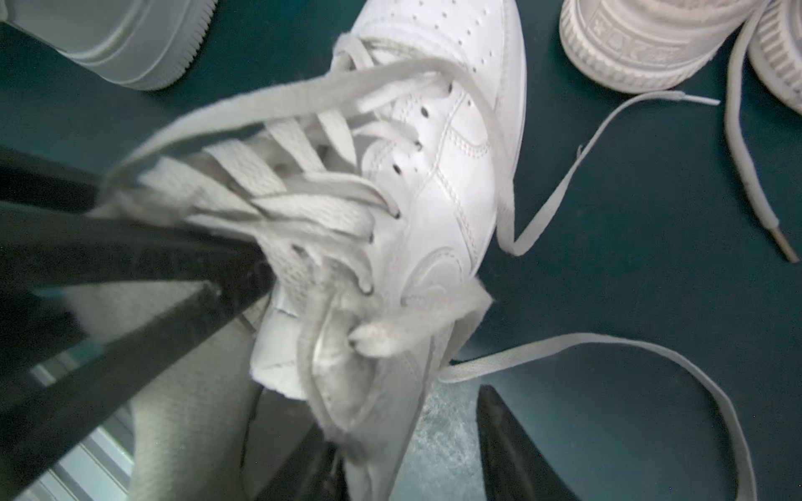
**What's the horizontal offset of the white shoe at x=138, y=42 from the tool tip in this view, in cm? Just the number. Positive means right.**
-17.1

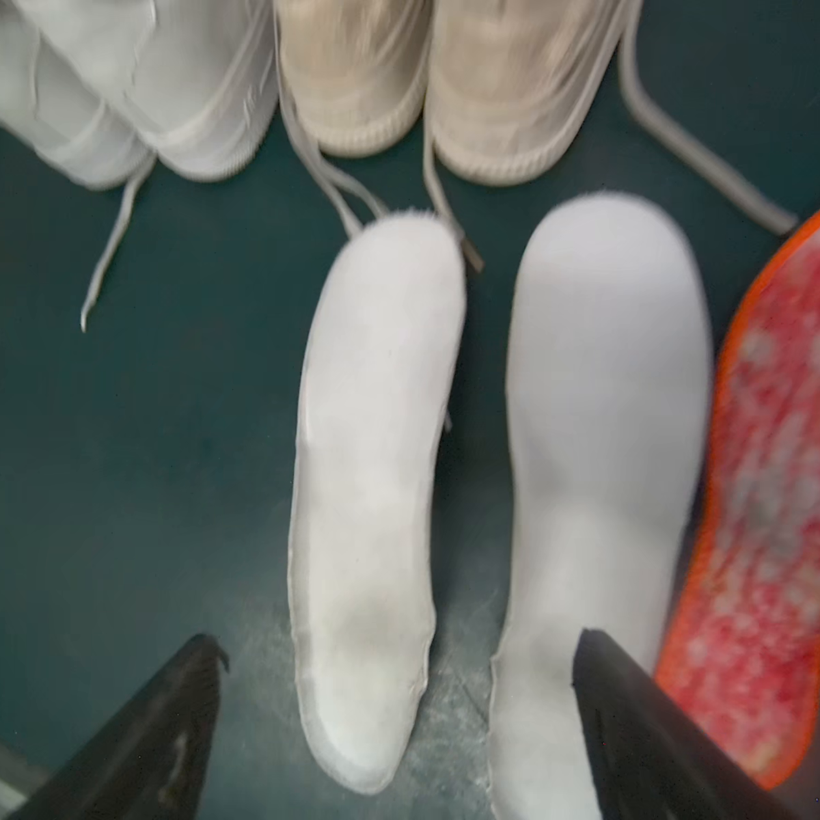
**What's the horizontal offset of the shoe at x=356, y=46 from the tool tip in this view, in cm? Just the number. Count right as positive.**
-1.5

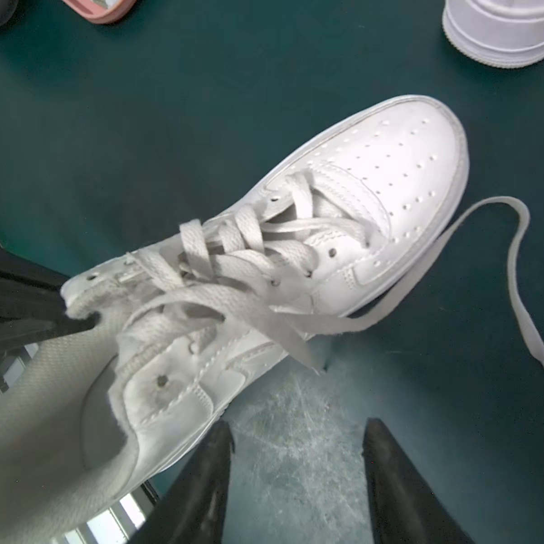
**What's the horizontal offset of the shoe at x=504, y=32 from the tool tip in this view, in cm? Just the number. Count right as positive.**
+11.9

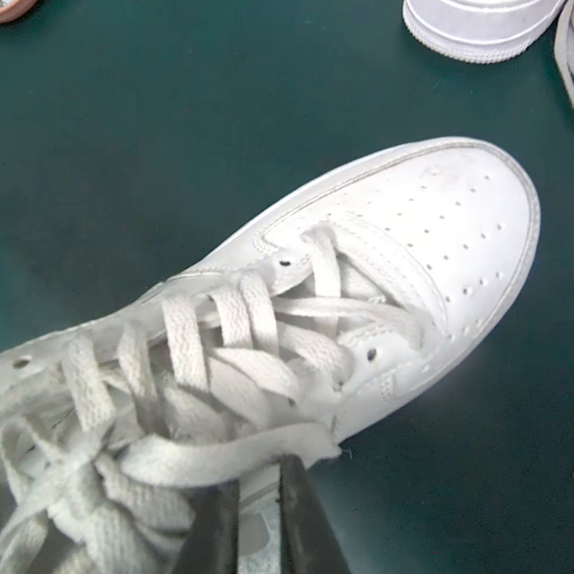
**What's the horizontal offset of the shoe at x=292, y=339 from the tool tip in this view, in cm? Just the number. Use signs: + is right.**
+1.3

